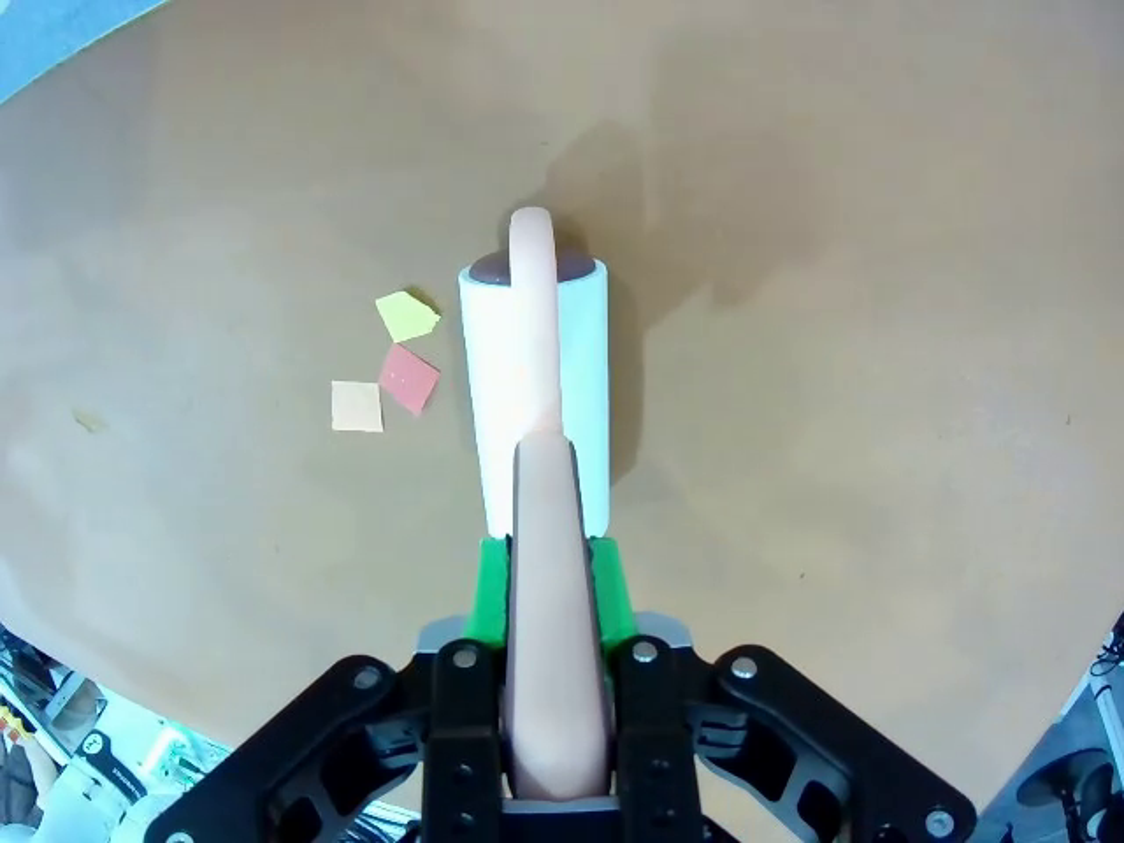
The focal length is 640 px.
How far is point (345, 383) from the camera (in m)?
0.28
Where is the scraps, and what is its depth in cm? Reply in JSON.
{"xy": [396, 366], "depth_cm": 26.8}
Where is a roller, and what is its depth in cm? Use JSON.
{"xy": [536, 396], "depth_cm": 19.1}
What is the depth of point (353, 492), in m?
0.31
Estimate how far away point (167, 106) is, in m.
0.23
